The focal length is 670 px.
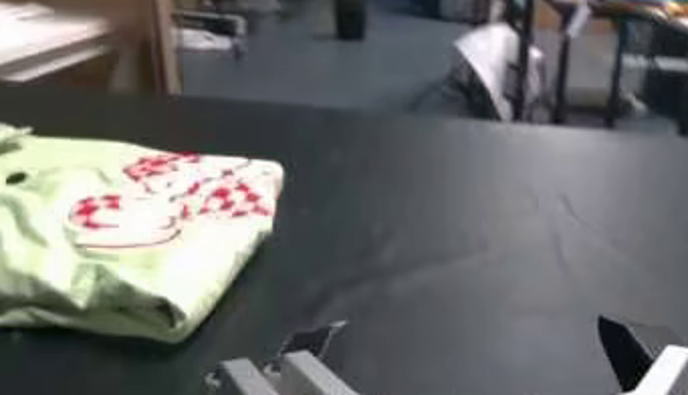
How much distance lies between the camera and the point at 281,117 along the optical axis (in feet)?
2.271

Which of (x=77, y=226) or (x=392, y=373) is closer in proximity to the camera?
(x=392, y=373)

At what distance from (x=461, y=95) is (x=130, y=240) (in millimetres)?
3644

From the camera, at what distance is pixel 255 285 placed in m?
0.401

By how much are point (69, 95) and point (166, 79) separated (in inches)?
27.39

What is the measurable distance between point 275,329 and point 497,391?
0.395 feet

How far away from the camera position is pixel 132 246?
0.375 m

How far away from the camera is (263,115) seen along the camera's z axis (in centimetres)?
69.1

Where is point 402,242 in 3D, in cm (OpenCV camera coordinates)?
(4.1, 3.0, 45.0)

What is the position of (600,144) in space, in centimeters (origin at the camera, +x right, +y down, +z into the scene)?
(26.0, -5.4, 64.2)

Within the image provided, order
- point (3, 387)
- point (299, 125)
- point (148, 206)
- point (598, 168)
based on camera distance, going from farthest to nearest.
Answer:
point (299, 125) → point (598, 168) → point (148, 206) → point (3, 387)

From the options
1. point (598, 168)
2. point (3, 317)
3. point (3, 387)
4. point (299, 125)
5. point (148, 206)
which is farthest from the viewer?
point (299, 125)

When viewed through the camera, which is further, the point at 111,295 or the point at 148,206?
the point at 148,206

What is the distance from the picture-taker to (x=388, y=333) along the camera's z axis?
0.355 meters

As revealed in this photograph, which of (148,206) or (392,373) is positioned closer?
(392,373)

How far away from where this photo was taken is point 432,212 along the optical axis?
1.624 ft

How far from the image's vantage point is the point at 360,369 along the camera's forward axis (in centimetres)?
33.0

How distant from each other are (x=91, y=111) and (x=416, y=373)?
19.00 inches

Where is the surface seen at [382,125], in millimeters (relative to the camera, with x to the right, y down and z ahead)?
(41, -73, 676)

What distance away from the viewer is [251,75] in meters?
4.111

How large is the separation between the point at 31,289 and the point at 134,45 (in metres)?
1.111

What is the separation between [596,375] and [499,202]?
207 millimetres

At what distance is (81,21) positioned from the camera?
1.195 meters
